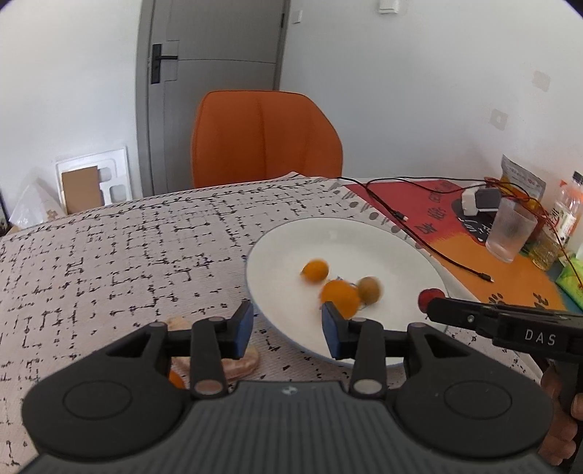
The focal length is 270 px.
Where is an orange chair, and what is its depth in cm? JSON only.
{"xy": [266, 139], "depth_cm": 76.0}
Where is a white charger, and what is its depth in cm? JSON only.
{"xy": [477, 200], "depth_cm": 50.7}
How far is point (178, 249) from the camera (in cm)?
30.8
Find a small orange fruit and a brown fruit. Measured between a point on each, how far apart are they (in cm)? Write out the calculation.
Small orange fruit: pixel (315, 271), depth ≈ 28.4 cm
Brown fruit: pixel (369, 290), depth ≈ 25.1 cm
Offset in the image plane ≈ 5.2 cm
Depth offset = 28.4 - 25.1 = 3.3 cm
Straight-line distance = sqrt(offset in the image plane^2 + depth offset^2) = sqrt(5.2^2 + 3.3^2) = 6.2 cm
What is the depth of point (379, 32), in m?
0.814
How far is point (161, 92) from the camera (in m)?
1.228
